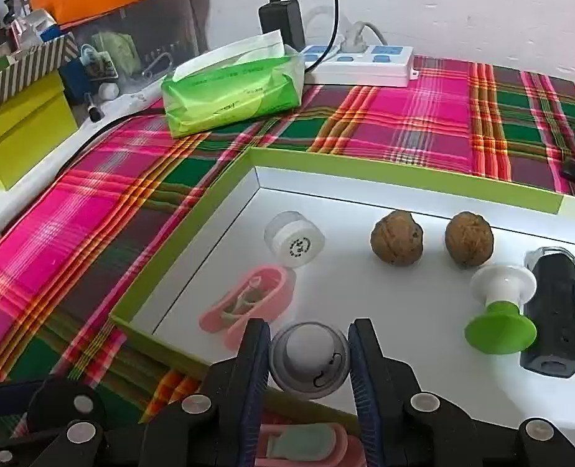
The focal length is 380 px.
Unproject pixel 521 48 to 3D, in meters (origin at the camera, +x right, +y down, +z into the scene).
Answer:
(0.303, -0.243, 0.389)

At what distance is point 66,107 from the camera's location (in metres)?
0.44

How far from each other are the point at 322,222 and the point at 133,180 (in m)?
0.18

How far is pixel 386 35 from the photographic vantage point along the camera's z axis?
0.47 meters

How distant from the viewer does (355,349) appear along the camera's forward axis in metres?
0.10

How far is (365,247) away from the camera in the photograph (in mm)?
217

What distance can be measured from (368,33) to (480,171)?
285mm

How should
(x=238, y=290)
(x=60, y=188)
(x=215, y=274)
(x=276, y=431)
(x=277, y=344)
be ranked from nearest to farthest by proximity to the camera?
(x=277, y=344) < (x=276, y=431) < (x=238, y=290) < (x=215, y=274) < (x=60, y=188)

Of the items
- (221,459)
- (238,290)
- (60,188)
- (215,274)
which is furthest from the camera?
(60,188)

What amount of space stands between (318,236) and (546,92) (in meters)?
0.35

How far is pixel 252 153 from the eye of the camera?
10.01 inches

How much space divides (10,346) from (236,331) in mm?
177

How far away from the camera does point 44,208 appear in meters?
0.32

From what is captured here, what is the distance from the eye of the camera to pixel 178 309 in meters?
0.21

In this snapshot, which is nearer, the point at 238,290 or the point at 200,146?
the point at 238,290

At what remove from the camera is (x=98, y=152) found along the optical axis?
14.96 inches

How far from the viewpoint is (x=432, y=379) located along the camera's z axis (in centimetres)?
15.4

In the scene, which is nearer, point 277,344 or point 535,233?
point 277,344

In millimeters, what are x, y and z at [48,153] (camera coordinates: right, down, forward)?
(-318, -106, 430)

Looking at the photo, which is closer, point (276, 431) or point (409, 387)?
point (409, 387)

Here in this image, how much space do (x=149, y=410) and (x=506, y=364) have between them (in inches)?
6.80

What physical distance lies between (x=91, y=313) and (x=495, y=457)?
0.758ft

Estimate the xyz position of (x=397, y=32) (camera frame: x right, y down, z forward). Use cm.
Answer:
(15.0, -28.0, 46.4)
